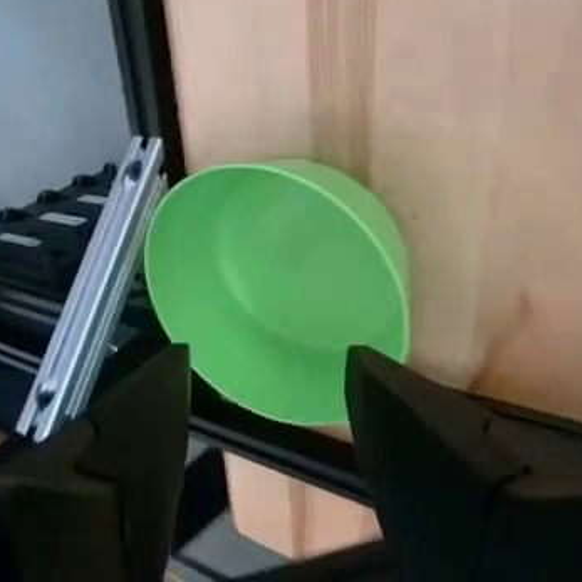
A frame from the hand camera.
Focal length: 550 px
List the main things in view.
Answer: Bowl, metal rail, wooden surface, black frame, gripper fingers
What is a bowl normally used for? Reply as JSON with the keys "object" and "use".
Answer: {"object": "bowl", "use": "holding food or small items"}
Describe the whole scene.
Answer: A green bowl rests tilted against a light wooden surface, with a black frame around its edge. A silver metal rail leans beside it on the left, near some dark ribbed parts. Two black gripper fingers reach in from the bottom of the photo.
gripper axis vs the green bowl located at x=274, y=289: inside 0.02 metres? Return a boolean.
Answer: false
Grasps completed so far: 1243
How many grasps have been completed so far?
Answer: 1243 grasps
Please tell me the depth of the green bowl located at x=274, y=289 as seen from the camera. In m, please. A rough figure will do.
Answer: about 0.25 metres
